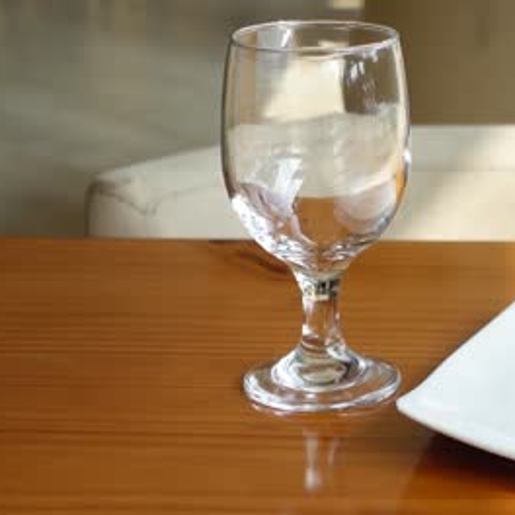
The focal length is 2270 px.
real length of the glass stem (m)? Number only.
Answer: 0.036
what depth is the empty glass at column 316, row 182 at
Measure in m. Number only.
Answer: 0.941
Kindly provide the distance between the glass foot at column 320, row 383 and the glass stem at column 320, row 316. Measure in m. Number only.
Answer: 0.030
